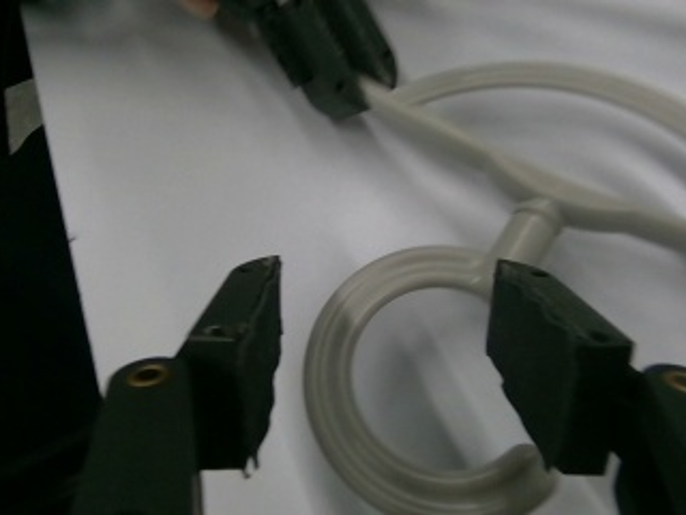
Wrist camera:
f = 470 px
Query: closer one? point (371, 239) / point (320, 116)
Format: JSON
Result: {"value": "point (371, 239)"}
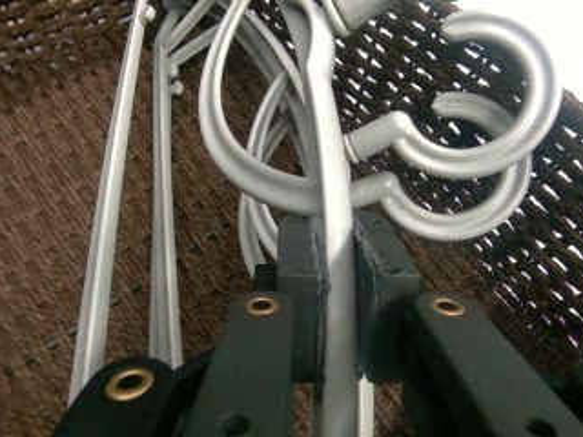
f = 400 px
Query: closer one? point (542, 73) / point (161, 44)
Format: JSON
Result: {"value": "point (542, 73)"}
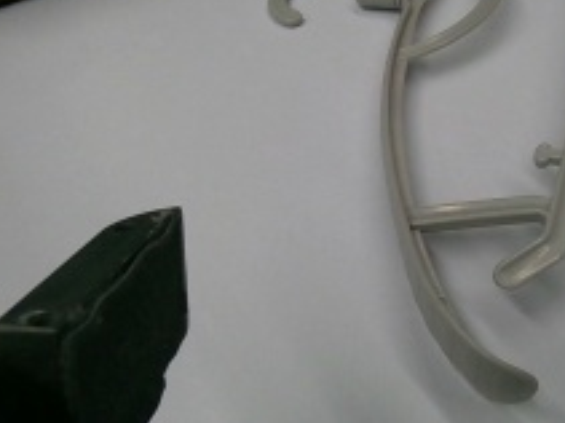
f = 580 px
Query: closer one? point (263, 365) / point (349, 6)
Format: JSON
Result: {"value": "point (263, 365)"}
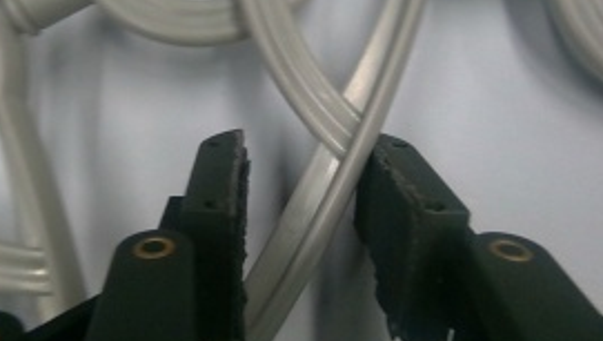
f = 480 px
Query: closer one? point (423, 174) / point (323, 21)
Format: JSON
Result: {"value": "point (423, 174)"}
